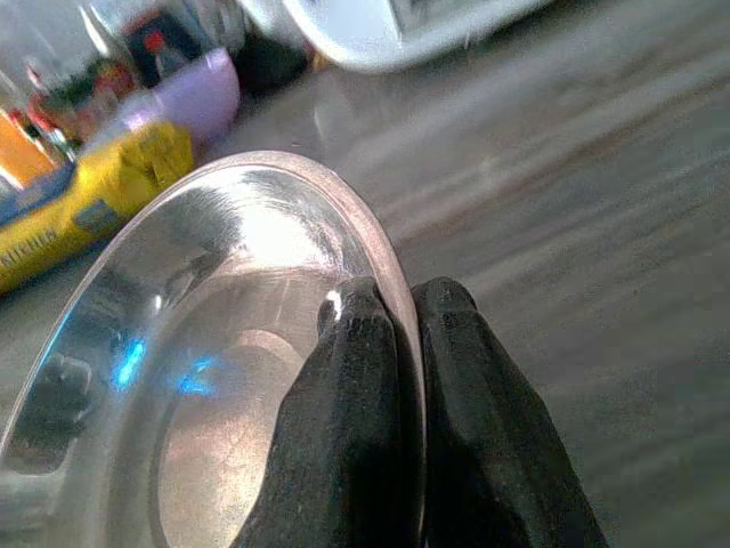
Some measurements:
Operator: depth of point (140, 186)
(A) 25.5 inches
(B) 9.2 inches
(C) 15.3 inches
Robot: (C) 15.3 inches
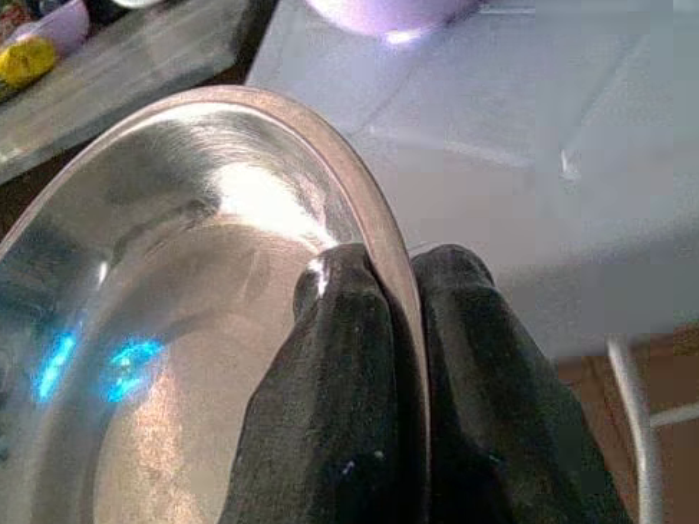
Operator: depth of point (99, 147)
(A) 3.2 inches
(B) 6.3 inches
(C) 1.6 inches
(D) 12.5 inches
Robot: (B) 6.3 inches
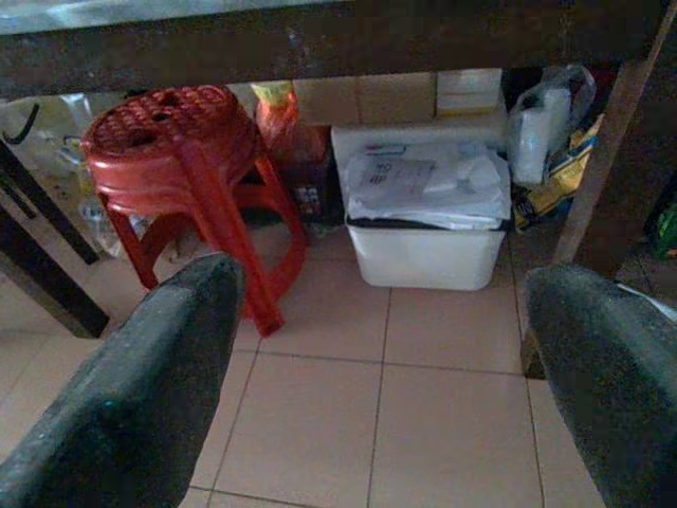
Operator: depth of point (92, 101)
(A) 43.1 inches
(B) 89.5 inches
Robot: (A) 43.1 inches
